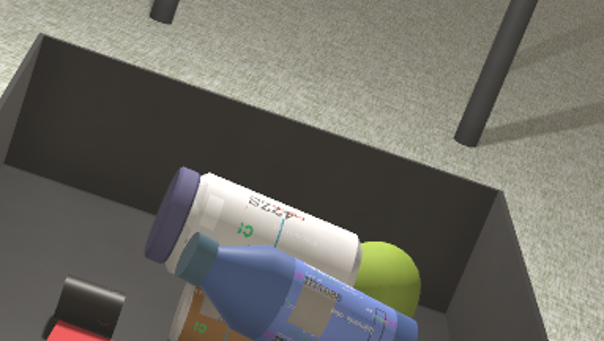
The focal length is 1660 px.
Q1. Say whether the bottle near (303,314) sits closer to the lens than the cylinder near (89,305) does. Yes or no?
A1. Yes.

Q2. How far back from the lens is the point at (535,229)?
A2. 1.71m.

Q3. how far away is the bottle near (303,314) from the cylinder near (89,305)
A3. 0.21m.

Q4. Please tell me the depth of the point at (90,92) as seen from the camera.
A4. 1.34m.

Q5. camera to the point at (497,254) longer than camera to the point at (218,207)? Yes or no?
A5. Yes.

